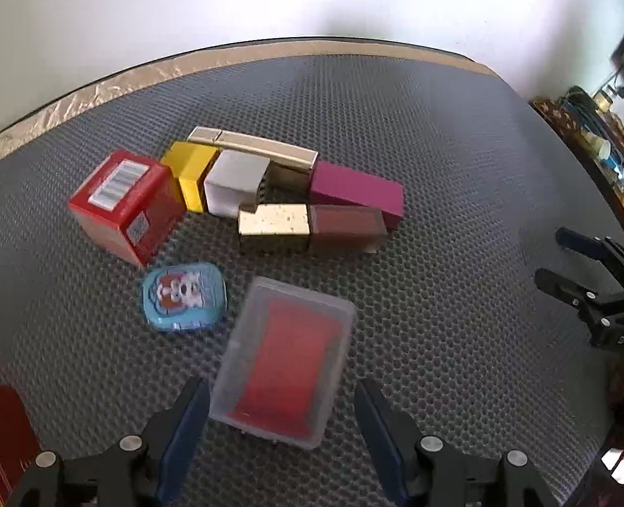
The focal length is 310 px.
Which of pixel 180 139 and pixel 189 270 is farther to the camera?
pixel 180 139

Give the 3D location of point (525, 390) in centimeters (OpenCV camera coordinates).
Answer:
(15.5, 8.9, 16.4)

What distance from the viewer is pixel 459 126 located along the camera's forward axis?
29.0 cm

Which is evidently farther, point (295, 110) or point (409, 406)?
point (295, 110)

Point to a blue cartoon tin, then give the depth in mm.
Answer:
[186,303], 139 mm

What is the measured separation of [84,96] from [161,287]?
0.300m

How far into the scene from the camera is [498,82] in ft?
1.346

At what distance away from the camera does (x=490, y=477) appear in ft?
0.190

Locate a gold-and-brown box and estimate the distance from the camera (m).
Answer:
[311, 227], 0.172 m

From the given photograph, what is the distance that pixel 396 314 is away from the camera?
0.176 metres

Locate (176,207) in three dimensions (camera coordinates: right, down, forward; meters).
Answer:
(-0.081, -0.030, 0.173)

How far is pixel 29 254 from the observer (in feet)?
0.509

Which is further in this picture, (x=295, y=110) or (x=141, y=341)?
(x=295, y=110)

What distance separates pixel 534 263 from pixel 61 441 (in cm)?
36.8

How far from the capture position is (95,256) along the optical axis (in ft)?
0.537

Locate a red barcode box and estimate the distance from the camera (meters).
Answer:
(126, 205), 0.135 meters

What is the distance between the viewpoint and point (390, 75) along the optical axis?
0.318 metres

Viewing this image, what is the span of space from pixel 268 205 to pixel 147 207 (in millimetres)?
68

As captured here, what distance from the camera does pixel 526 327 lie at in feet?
0.616

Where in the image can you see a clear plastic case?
[286, 355]

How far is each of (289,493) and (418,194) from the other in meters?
0.214
